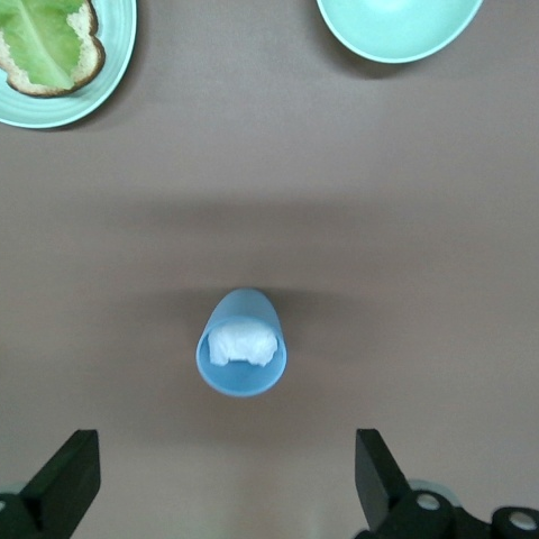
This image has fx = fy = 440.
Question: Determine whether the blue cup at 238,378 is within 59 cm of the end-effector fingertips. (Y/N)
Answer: Y

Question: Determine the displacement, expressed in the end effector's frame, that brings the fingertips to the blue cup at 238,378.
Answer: left: 0.7 cm, then down: 5.9 cm, then forward: 24.5 cm

